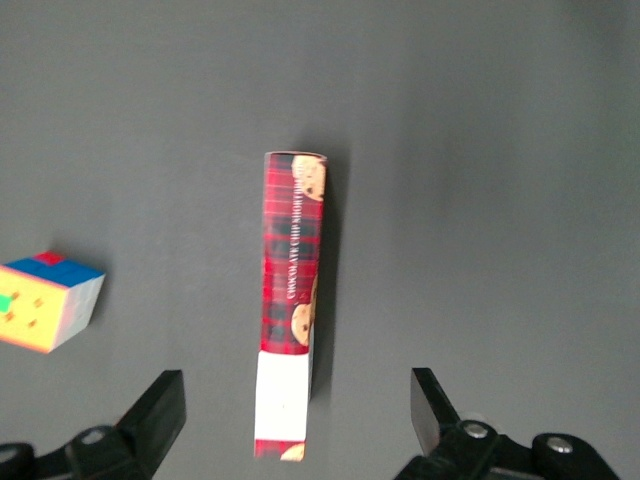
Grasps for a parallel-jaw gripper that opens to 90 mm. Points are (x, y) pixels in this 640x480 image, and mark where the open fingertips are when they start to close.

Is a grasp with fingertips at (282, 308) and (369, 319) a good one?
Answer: No

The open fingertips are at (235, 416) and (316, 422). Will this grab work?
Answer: No

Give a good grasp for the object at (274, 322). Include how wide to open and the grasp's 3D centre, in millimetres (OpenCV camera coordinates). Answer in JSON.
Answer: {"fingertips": [[252, 306], [325, 309]], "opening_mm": 60, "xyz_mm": [-28, 52, 323]}

